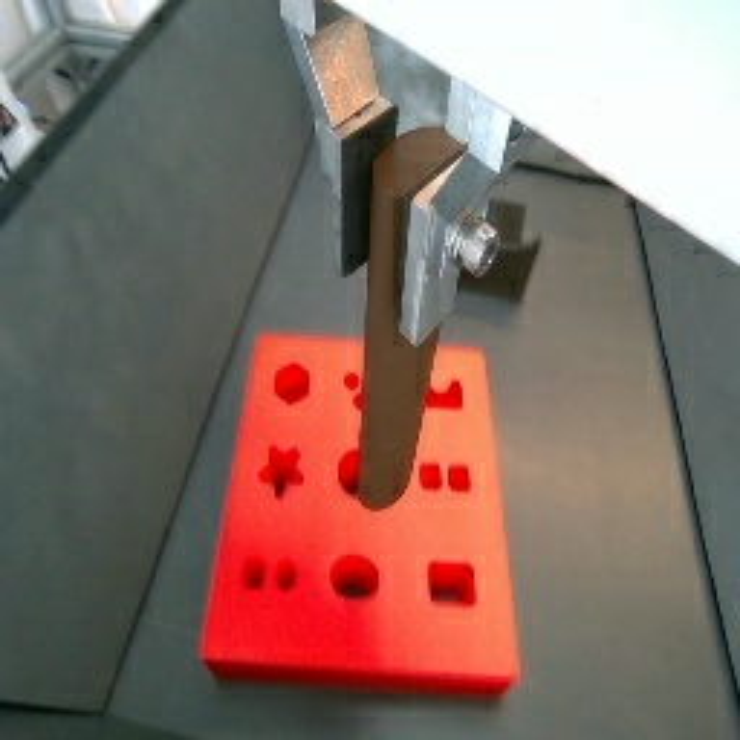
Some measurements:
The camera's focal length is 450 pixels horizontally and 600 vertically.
Question: nearer the camera? the spot at pixel (617,368) or the spot at pixel (484,443)
1) the spot at pixel (484,443)
2) the spot at pixel (617,368)
Answer: 1)

Question: How far is the spot at pixel (686,527) from where the picture was taken?
1) 0.429 m
2) 0.751 m
Answer: 1)

Question: Estimate the camera's range to the spot at pixel (461,281).
1) 0.565 m
2) 0.318 m
Answer: 1)

Question: From the camera, how far is the spot at pixel (62,206)?
1) 0.394 m
2) 0.242 m
Answer: 1)

Question: The spot at pixel (484,443) and the spot at pixel (284,478): distance?
1) 0.182 m
2) 0.091 m
3) 0.046 m
Answer: 1)

Question: Please report the distance between the lens and the spot at pixel (284,478).
1) 0.412 m
2) 0.848 m
Answer: 1)

